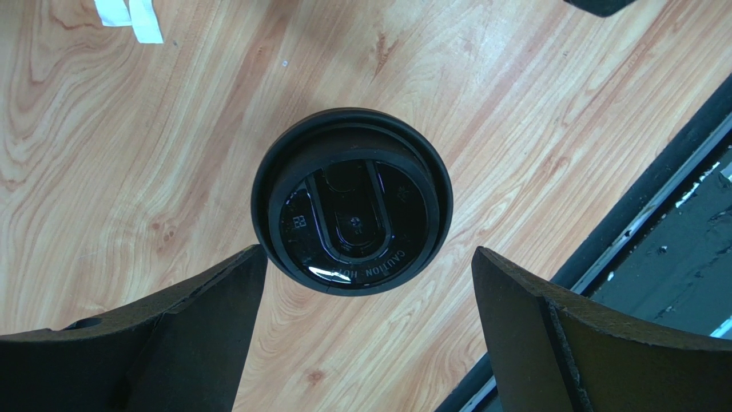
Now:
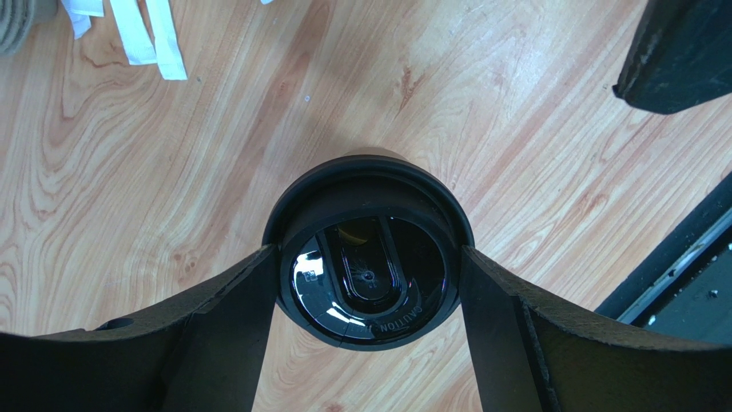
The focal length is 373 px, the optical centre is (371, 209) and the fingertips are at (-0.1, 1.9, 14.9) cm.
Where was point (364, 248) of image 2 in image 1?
[351, 194]
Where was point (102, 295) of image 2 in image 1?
[77, 268]
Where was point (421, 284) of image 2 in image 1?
[404, 228]
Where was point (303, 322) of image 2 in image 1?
[292, 268]
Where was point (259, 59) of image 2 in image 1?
[236, 23]
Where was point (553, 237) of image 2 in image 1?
[521, 198]
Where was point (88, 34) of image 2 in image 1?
out of view
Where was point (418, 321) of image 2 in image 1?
[401, 265]
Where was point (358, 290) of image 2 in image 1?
[345, 236]
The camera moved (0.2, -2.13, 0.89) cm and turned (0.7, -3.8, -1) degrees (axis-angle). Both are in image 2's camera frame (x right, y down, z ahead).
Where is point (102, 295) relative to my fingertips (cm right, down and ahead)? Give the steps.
Match in image 1: (77, 268)
Lens distortion: small
With the camera's turn undone = (77, 268) rotated by (-0.7, 3.8, 1) degrees = (114, 265)
Shift in y = 265 − 295 = -30 px
Pixels from centre = 265 − 209 = 56 px
Depth = (focal length × move down − pixels from centre × move ahead) ÷ shift = (373 × (-2.13) − 56 × 0.89) ÷ (-30) = (-794.49 − 49.84) ÷ (-30) = -844.33 ÷ (-30) = 28.1 cm
Right of the camera ≈ -20.5 cm
Down from the camera ≈ 6.6 cm
Offset = (right, down, depth) − fingertips = (-20.5, 6.6, 28.1) − (-0.1, 1.9, 14.9) = (-20.4, 4.7, 13.2) cm
Would closing now pinch that exact spot? no
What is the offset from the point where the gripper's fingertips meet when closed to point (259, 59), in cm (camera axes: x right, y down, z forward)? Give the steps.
Match in image 1: (236, 23)
Lens distortion: small
With the camera's turn undone = (236, 23) rotated by (-0.7, 3.8, 1) degrees = (267, 30)
Shift in y = 30 − 59 = -29 px
Pixels from centre = 30 − 209 = -179 px
Depth = (focal length × move down − pixels from centre × move ahead) ÷ shift = (373 × (-2.13) − (-179) × 0.89) ÷ (-29) = (-794.49 − (-159.31)) ÷ (-29) = -635.18 ÷ (-29) = 21.9 cm
Right of the camera = (x − centre x) × depth ÷ focal length = (259 − 371) × 21.9 ÷ 373 = -6.6 cm
Down from the camera = (y − centre y) × depth ÷ focal length = (59 − 209) × 21.9 ÷ 373 = -8.8 cm
Offset = (right, down, depth) − fingertips = (-6.6, -8.8, 21.9) − (-0.1, 1.9, 14.9) = (-6.5, -10.7, 7.0) cm
Would closing now pinch that exact spot? no
